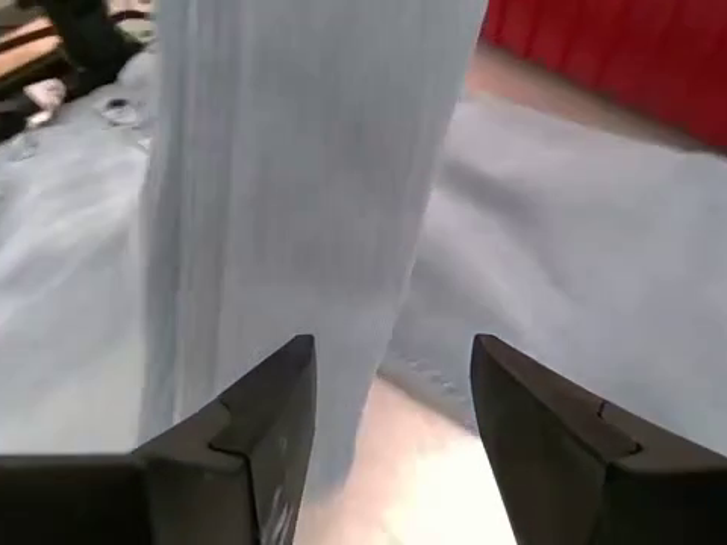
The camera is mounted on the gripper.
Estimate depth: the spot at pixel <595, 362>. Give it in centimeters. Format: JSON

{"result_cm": 28}

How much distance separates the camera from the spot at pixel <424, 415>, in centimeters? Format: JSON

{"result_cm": 28}

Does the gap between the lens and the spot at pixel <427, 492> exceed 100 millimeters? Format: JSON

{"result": true}

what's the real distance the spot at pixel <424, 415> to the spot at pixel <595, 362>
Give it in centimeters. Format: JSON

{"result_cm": 10}

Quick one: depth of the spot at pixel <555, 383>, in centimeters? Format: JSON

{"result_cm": 8}

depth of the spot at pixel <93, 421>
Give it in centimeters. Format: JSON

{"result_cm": 27}

